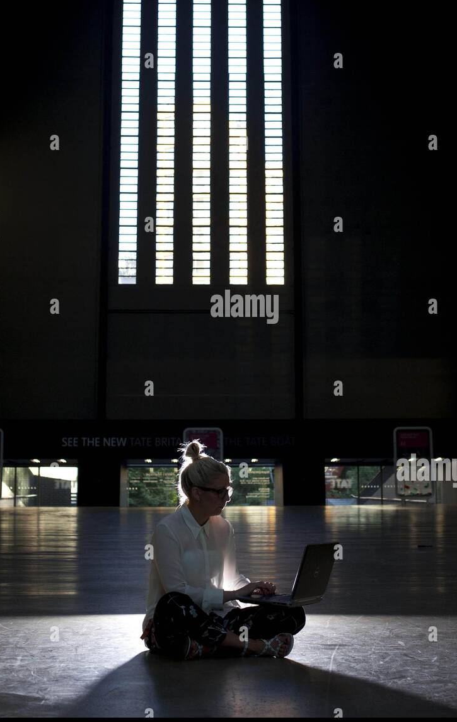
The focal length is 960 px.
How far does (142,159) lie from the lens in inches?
1441

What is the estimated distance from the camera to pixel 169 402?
3634 centimetres

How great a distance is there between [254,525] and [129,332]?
61.5 feet

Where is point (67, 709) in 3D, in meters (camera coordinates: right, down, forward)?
(-0.63, 1.35, 3.79)

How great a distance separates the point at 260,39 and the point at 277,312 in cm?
1080

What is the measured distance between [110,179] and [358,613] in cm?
3175

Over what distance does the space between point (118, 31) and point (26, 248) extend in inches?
366

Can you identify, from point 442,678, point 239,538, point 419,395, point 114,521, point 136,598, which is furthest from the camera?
point 419,395

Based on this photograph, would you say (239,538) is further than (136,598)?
Yes

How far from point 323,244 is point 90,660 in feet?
107

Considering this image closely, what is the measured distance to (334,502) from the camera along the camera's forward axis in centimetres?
3709

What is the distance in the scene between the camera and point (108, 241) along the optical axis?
1429 inches

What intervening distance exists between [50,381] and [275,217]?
1050 cm

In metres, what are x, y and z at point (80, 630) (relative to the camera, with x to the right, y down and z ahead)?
(-0.89, 1.62, 5.86)

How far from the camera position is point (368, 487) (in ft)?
123

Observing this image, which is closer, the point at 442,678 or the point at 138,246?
the point at 442,678

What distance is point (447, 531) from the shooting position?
15917 mm

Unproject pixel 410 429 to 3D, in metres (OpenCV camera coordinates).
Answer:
(5.50, 2.07, 29.08)

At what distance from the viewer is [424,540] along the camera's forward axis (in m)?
13.7

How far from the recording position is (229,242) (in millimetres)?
36495

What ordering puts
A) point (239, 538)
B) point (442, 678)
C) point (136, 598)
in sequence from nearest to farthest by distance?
point (442, 678) → point (136, 598) → point (239, 538)

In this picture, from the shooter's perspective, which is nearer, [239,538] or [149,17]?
[239,538]

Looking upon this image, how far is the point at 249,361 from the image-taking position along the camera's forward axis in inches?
1429
